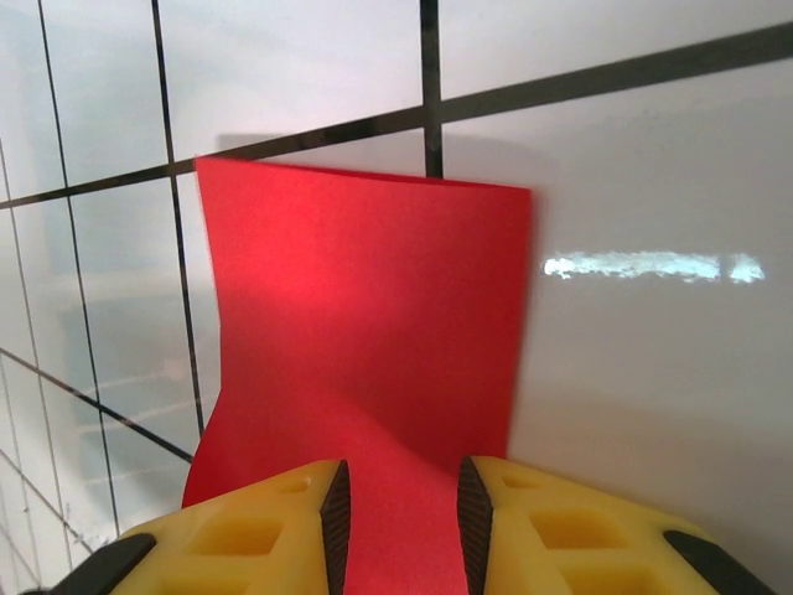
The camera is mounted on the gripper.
From the fingertips, the distance to the red paper located at (x=373, y=288) comes to 3.9 cm.
